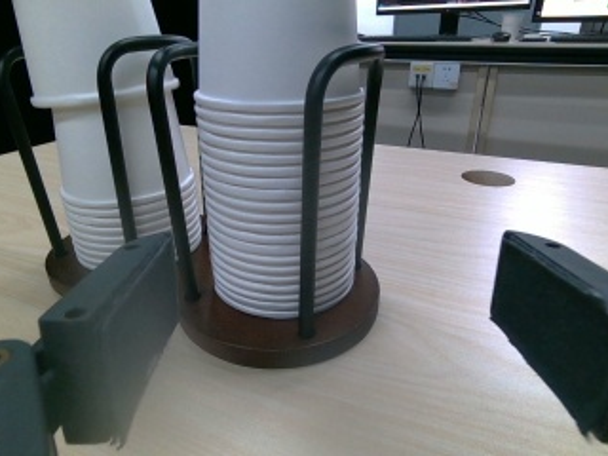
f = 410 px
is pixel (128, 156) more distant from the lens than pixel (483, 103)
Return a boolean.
false
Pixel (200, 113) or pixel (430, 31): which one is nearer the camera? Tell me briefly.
Going with pixel (200, 113).
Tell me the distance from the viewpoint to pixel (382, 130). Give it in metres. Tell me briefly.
Approximately 1.69m.
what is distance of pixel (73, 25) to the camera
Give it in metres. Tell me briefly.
0.18m or so.
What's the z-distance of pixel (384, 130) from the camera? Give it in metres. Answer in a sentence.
The depth is 1.69m.
